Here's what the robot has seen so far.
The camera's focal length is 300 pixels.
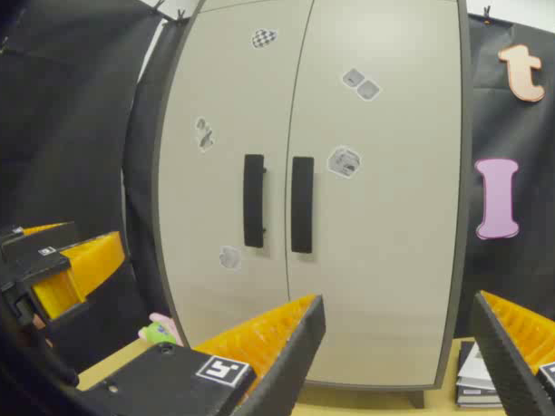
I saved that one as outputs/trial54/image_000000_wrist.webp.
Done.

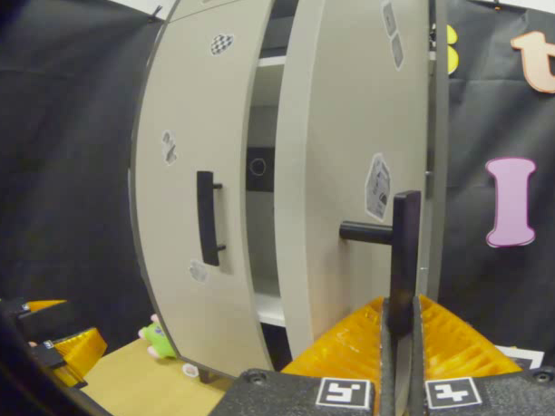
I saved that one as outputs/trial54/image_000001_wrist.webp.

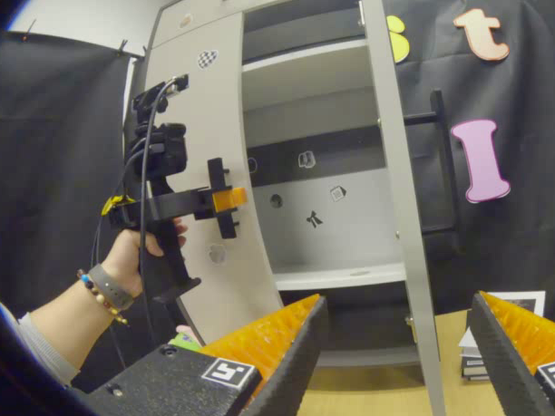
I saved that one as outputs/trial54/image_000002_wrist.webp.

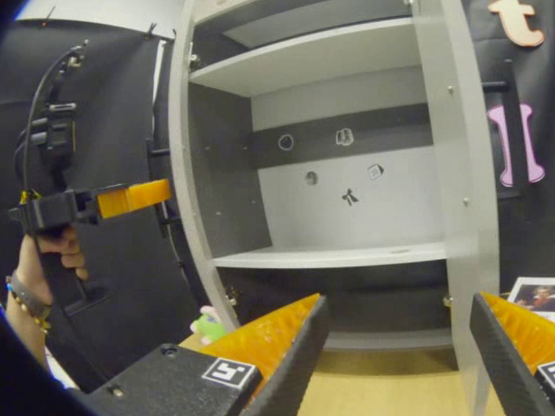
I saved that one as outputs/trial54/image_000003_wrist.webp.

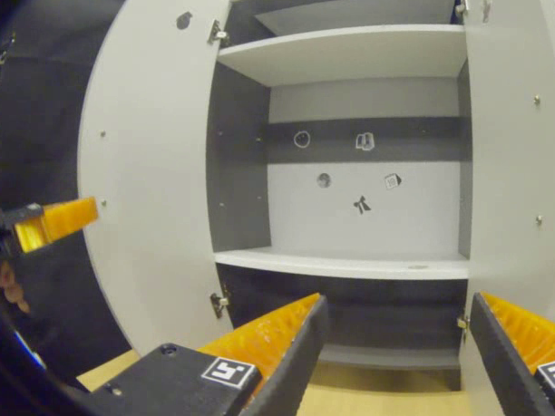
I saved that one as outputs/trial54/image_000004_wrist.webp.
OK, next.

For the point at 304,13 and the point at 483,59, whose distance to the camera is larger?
The point at 304,13.
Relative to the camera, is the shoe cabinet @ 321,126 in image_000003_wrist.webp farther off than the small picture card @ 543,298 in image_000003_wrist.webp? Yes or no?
Yes.
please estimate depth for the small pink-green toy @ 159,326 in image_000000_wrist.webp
75.3 cm.
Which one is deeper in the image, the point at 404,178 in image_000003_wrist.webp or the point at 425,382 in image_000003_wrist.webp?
The point at 404,178 in image_000003_wrist.webp.
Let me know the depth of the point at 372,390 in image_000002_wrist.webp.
55.8 cm.
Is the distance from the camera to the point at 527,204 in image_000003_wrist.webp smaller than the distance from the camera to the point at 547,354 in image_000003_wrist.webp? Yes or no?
No.
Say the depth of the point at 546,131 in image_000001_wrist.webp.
53.8 cm.
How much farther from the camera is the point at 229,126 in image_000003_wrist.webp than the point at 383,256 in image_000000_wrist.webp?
33.4 cm.
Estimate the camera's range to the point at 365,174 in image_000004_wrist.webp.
72.6 cm.
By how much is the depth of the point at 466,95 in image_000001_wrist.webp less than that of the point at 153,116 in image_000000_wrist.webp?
44.3 cm.
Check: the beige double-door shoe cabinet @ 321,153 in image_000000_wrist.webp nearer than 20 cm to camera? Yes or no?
No.
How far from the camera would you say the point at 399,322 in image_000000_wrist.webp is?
43.0 cm.
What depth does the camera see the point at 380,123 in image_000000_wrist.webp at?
39.5 cm.
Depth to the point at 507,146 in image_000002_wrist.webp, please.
69.0 cm.
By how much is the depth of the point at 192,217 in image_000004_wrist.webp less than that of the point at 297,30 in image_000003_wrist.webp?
11.6 cm.
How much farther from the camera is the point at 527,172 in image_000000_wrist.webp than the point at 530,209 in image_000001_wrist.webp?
10.8 cm.
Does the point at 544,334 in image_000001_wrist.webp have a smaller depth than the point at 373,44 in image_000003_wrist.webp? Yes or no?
No.
